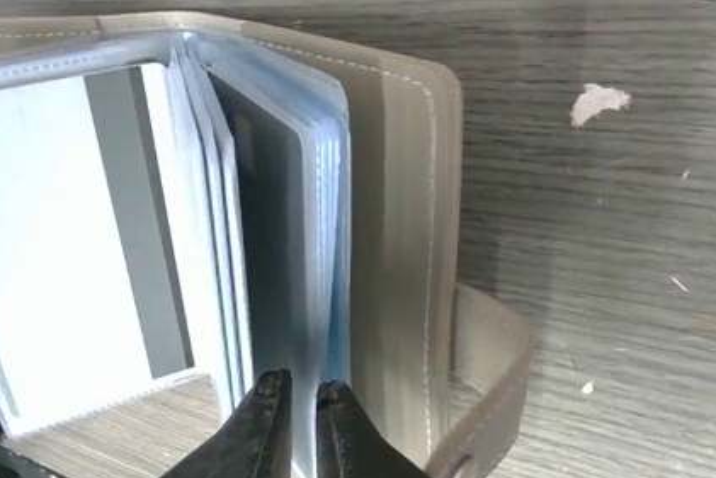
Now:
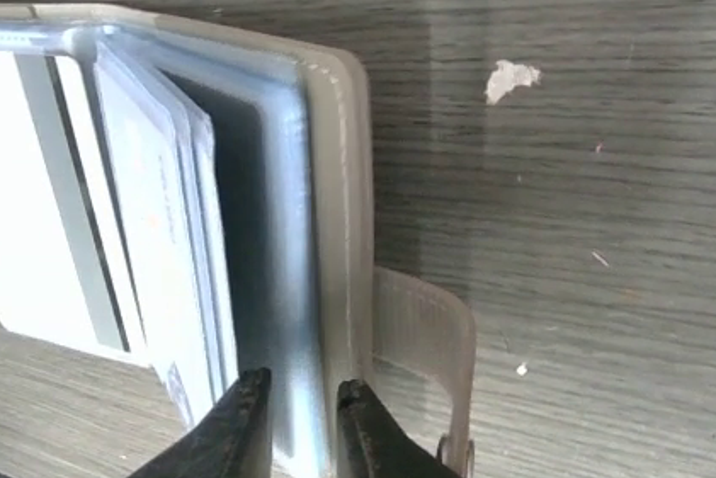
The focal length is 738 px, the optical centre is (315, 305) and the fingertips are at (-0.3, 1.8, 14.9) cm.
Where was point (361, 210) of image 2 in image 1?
[447, 223]
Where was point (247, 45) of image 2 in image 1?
[339, 55]
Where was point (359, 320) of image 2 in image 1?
[437, 335]
